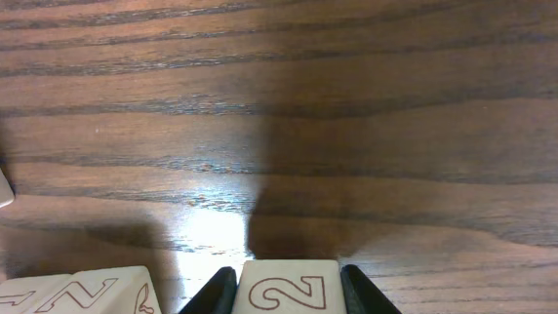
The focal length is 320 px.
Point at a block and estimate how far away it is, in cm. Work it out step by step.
Location: (290, 313)
Edge pixels: (234, 305), (344, 305)
Apparent size = 344 - 234 = 110 px
Physical size: about 2.8 cm
Depth = focal length * physical size / apparent size = 320 * 2.8 / 110 = 8.1 cm
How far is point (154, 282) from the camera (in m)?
0.115
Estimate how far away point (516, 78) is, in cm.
8.7
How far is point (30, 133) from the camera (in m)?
0.103
